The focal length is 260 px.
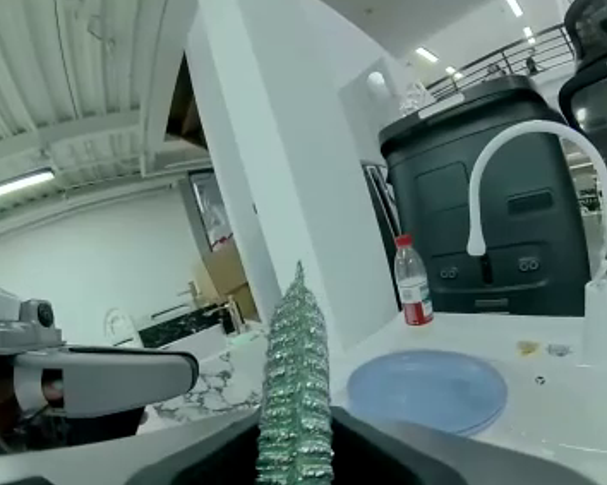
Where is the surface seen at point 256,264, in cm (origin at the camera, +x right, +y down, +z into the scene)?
(-27.2, 12.6, 147.0)

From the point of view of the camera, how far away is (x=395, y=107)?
176.2 cm

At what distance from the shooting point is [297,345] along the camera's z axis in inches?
2.99

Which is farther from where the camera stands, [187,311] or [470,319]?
[187,311]

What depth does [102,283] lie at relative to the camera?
10.363ft

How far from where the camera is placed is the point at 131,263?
3.43 meters

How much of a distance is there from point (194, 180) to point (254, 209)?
1198 mm

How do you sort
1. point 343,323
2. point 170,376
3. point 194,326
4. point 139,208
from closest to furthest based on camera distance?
point 170,376, point 343,323, point 194,326, point 139,208

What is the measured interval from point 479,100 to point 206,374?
105.4cm

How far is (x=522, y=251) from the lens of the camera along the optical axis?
569 mm

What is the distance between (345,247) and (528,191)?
0.51 m

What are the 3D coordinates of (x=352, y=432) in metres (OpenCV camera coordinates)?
(0.015, 0.055, 0.063)

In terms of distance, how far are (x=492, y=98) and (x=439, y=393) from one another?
0.69 m

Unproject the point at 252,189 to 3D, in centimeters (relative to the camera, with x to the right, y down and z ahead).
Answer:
(-14.4, -15.4, 73.7)

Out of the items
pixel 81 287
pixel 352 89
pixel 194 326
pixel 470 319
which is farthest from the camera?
pixel 81 287

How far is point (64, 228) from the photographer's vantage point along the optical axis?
9.819 feet

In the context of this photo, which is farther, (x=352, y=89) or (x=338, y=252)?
(x=352, y=89)

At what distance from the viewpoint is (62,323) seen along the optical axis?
2743 millimetres

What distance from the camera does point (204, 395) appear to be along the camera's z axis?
0.65 m

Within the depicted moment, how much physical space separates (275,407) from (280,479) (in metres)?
0.02

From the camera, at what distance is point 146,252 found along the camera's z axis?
3.57 meters

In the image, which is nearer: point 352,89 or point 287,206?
point 287,206

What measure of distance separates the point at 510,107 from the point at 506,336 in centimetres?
57.6
